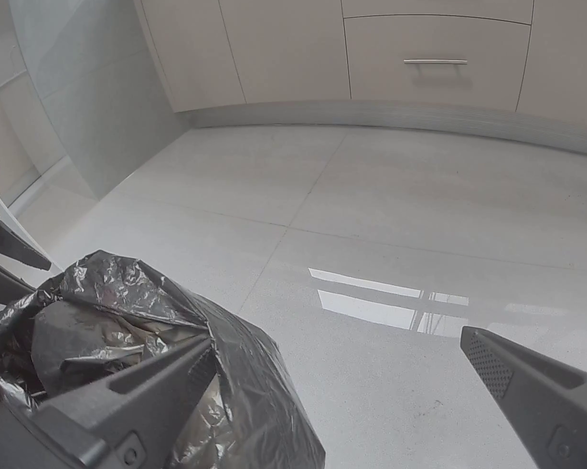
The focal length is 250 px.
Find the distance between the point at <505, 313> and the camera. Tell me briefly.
The point at <505, 313> appears at a camera distance of 0.261 m.
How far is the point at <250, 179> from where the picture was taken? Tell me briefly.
Relative to the camera, the point at <250, 179> sits at a depth of 0.642 m.
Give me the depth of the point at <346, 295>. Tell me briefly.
The point at <346, 295> appears at a camera distance of 0.360 m.
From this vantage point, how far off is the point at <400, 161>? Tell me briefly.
The point at <400, 161> appears at a camera distance of 0.550 m.
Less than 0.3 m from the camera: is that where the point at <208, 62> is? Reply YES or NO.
NO
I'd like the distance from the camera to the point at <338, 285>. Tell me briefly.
The camera sees the point at <338, 285> at a depth of 0.375 m.
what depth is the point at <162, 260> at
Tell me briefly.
The point at <162, 260> lies at roughly 0.511 m from the camera.
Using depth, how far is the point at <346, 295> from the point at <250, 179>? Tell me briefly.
Taking depth into account, the point at <346, 295> and the point at <250, 179> are 0.413 m apart.
